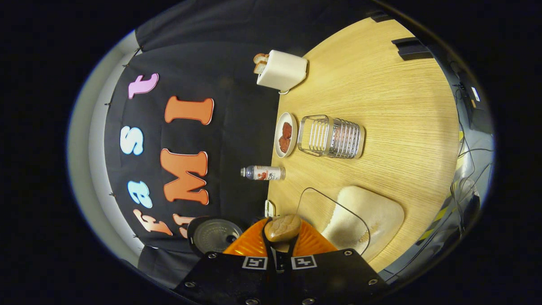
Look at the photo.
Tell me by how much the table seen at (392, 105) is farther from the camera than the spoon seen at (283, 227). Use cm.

The table seen at (392, 105) is farther by 6.1 cm.

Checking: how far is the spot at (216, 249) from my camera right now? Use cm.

It's roughly 37.4 cm from the lens.

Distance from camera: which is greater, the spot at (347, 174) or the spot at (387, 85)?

The spot at (347, 174) is the more distant one.

